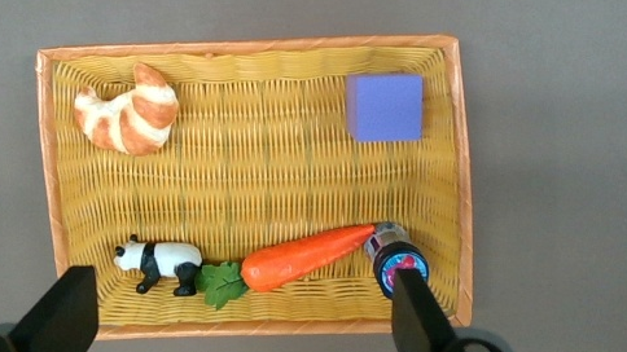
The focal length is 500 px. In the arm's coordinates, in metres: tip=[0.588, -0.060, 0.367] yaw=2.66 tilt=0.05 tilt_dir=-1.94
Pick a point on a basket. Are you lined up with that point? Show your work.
Basket: pixel (259, 167)
Where the gripper would land: (269, 154)
Error right in the image: about -0.010 m
Error up in the image: about -0.013 m
Image right, in the arm's axes = (cos(yaw), sin(yaw)) = (cos(2.66), sin(2.66)) = (-0.886, 0.463)
Image up, in the arm's axes = (-sin(yaw), cos(yaw)) = (-0.463, -0.886)
Move = error right * image right + error up * image up = -0.010 * (-0.886, 0.463) + (-0.013) * (-0.463, -0.886) = (0.015, 0.007) m
New position = tip + move = (0.588, -0.060) + (0.015, 0.007) = (0.603, -0.053) m
Distance to move = sqrt(0.015^2 + 0.007^2) = 0.017 m
Lined up (within 0.02 m)? 0.017 < 0.02, so yes
